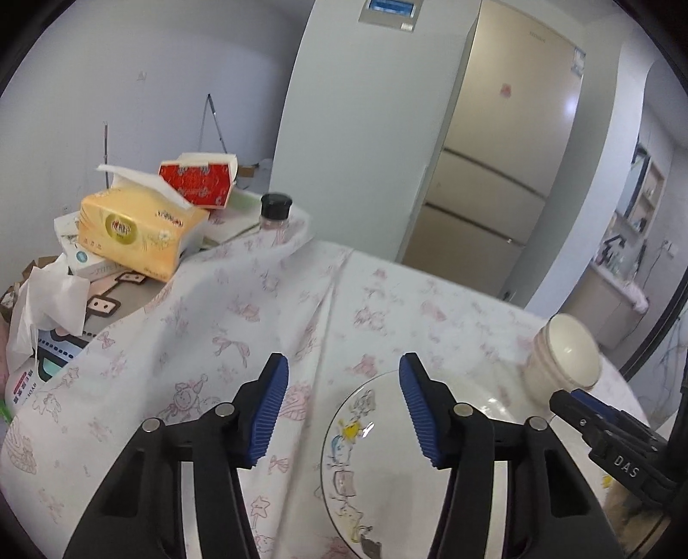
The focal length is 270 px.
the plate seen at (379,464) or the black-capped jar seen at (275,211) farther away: The black-capped jar.
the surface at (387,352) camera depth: 11.6 inches.
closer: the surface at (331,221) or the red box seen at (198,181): The red box seen at (198,181).
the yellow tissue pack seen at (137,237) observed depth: 7.1 inches.
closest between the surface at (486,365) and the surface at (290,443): The surface at (290,443).
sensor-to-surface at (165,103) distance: 57.4 inches.
